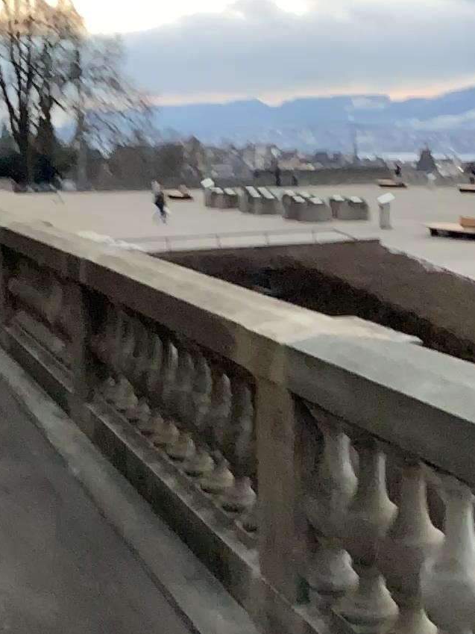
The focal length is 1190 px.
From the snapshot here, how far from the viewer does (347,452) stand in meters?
3.68

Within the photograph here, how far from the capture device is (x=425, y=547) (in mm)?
3200

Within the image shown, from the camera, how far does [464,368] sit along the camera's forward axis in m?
3.18

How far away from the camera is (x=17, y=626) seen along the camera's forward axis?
13.8 feet

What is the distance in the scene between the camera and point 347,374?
3.35m

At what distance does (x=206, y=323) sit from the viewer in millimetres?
4508
